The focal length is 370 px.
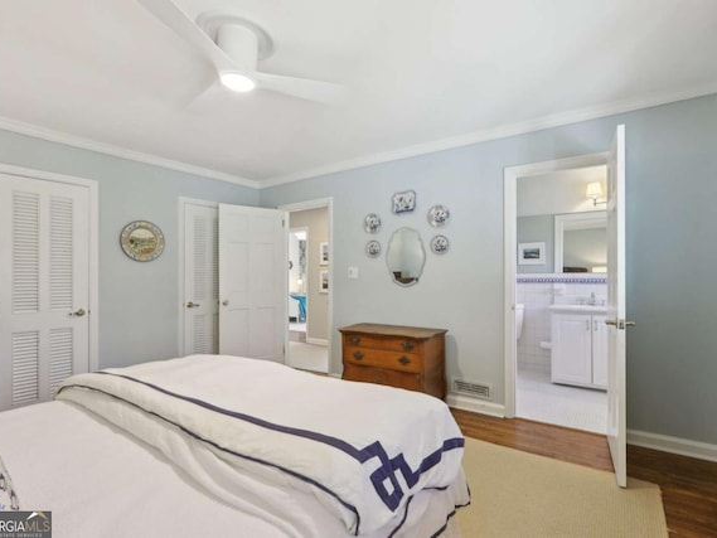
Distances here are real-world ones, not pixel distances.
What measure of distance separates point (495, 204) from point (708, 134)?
1377mm

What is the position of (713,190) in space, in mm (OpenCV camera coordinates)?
(2242, -493, 2230)

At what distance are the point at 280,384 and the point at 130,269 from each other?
274 cm

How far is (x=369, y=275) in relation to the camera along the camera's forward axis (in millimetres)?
3821

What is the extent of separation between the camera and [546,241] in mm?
4589

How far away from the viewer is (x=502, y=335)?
118 inches

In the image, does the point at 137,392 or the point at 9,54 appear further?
the point at 9,54

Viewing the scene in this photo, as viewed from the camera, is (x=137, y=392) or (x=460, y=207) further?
(x=460, y=207)

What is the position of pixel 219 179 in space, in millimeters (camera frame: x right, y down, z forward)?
(-1613, -1048, 4400)

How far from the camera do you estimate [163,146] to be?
353 centimetres

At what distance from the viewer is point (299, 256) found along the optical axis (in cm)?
879

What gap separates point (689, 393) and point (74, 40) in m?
4.11

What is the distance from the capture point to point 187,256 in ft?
13.2

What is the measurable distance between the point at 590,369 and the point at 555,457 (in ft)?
5.71

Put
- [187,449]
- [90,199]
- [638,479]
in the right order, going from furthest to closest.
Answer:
[90,199], [638,479], [187,449]

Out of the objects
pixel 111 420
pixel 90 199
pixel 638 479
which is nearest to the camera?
pixel 111 420

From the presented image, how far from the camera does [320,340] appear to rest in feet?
21.1

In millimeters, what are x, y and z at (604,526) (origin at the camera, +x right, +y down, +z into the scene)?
(1143, 1193, 1666)

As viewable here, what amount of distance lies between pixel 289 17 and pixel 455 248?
2.18 m

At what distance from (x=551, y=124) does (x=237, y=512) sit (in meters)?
3.11

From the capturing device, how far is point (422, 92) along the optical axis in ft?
7.98

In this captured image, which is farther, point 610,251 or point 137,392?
point 610,251

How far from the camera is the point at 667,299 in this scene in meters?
2.37
